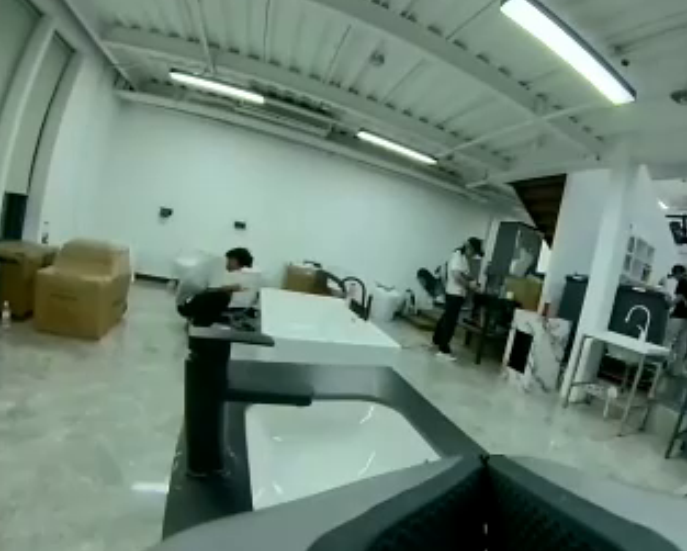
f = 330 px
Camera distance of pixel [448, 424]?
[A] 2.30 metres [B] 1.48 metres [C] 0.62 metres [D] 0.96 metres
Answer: [C]
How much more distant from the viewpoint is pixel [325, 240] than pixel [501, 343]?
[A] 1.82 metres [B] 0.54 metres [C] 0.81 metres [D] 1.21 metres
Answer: [D]
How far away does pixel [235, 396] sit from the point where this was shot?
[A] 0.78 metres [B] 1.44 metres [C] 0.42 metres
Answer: [C]
